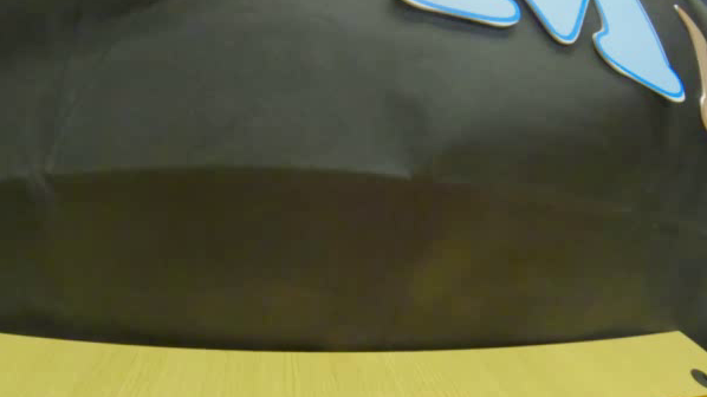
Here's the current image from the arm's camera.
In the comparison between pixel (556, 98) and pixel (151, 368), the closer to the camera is pixel (151, 368).
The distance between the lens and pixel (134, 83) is 0.269m.
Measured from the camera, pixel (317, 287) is 0.317m away.
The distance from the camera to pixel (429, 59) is 0.307m.
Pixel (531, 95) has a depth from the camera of 0.327m.
